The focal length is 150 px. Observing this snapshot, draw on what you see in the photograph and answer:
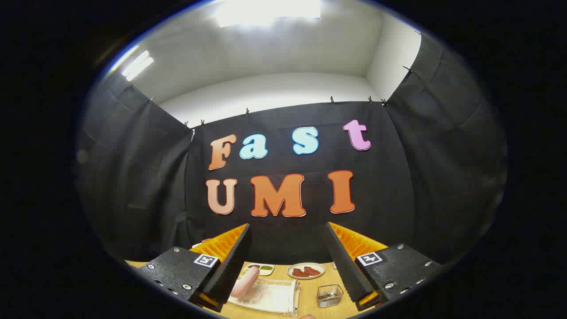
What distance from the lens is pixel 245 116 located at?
114.4cm

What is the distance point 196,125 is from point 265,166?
1.011m

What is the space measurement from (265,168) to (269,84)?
167.0 centimetres

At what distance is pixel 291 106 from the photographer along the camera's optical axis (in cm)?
110.3

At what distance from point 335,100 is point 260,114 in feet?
2.277

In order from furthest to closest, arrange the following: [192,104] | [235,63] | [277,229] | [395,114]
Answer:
[192,104]
[235,63]
[395,114]
[277,229]

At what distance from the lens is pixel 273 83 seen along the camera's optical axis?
1.829m

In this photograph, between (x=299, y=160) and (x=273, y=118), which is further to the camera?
(x=273, y=118)

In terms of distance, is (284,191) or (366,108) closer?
(284,191)

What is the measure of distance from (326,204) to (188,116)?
225.7 centimetres

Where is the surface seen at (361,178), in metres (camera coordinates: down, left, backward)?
(0.088, -0.434, -0.774)

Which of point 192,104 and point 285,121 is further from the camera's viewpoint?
point 192,104

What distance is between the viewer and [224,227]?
2.654ft

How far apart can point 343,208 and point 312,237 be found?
25.1cm

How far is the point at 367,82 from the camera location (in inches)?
71.68

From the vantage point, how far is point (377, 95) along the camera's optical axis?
1739 millimetres

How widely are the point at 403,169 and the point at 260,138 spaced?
102.2 cm

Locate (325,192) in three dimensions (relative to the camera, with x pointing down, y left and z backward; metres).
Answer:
(0.175, -0.213, -0.782)

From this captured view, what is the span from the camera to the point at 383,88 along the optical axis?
1.525m

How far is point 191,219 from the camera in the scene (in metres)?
0.847

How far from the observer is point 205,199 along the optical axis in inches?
35.48

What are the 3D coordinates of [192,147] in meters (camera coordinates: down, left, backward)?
(-0.185, 0.865, -1.100)

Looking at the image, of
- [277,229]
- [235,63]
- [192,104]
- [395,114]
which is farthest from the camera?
[192,104]
